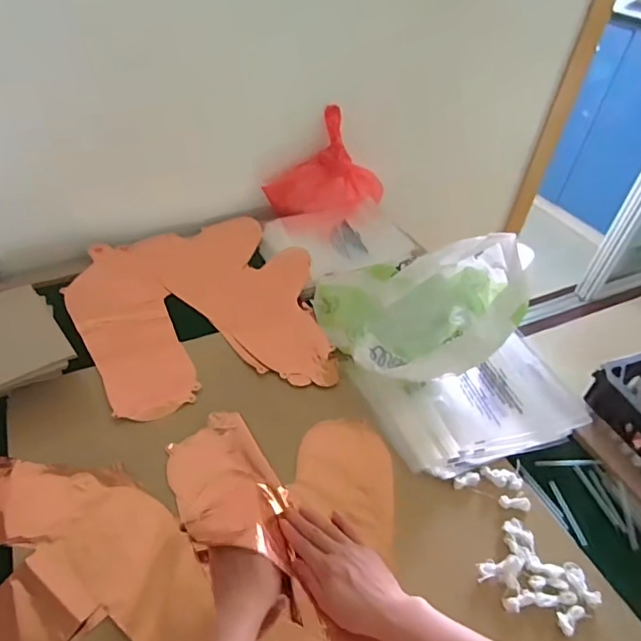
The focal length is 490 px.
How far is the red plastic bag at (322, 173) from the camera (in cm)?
96.3
